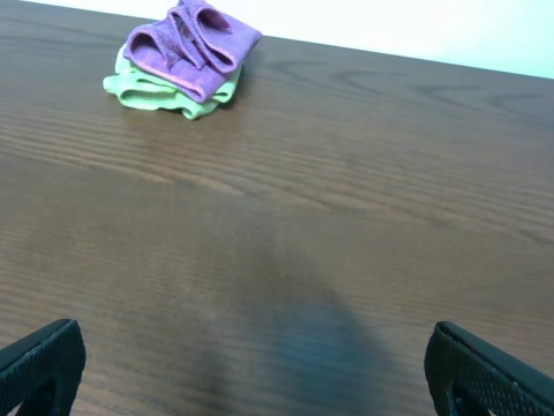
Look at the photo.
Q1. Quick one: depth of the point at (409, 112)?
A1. The depth is 455 millimetres.

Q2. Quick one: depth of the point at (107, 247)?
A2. The depth is 263 millimetres.

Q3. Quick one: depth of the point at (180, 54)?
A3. The depth is 359 millimetres.

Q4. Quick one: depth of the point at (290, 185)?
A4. The depth is 337 millimetres.

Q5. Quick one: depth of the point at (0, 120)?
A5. The depth is 345 millimetres.

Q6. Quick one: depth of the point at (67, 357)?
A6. The depth is 85 millimetres.

